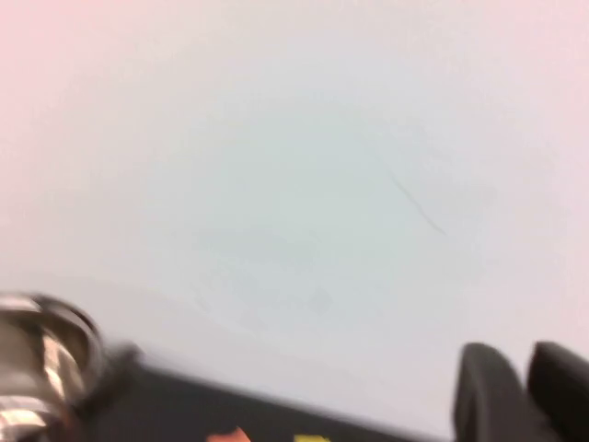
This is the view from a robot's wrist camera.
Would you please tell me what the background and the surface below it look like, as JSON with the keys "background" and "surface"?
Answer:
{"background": "plain pale wall or board", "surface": "dark"}
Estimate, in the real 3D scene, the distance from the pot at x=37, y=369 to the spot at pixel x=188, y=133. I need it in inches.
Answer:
11.2 in
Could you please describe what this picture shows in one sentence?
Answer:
It is a blurry view of a large pale wall or board, with a shiny metallic container at the lower left, small reddish and yellow objects at the bottom edge, and dark gripper fingers at the lower right.
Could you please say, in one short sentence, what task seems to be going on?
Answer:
The exact task isn't clear, as the gripper doesn't appear to be holding anything.
